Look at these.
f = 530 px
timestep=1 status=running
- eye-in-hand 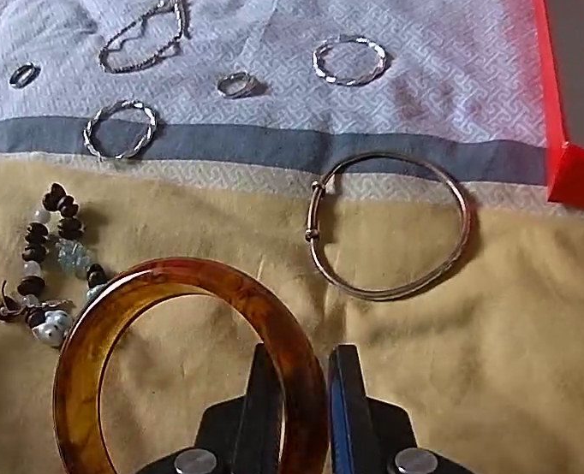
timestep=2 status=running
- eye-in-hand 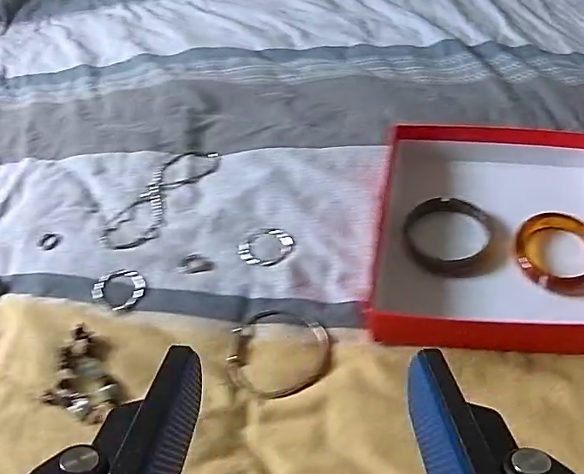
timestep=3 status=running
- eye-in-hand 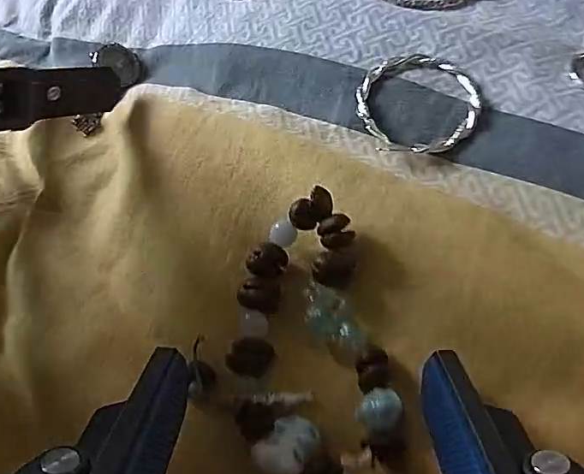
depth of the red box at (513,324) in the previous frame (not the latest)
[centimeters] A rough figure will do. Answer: 31cm.
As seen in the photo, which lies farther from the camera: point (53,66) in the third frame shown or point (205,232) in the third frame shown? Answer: Point (53,66) in the third frame shown sits farther back.
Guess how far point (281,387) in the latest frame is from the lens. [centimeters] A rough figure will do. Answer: That's 13cm.
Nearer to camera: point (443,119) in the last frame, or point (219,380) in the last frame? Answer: Looks like point (219,380) in the last frame.
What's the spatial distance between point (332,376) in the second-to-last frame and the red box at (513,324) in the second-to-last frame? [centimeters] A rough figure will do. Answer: Best guess: 12cm.
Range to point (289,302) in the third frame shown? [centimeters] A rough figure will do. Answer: I'd estimate 14cm.
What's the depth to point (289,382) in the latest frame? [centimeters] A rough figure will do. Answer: Somewhere near 13cm.
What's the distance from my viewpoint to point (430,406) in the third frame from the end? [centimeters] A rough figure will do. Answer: Its depth is about 17cm.
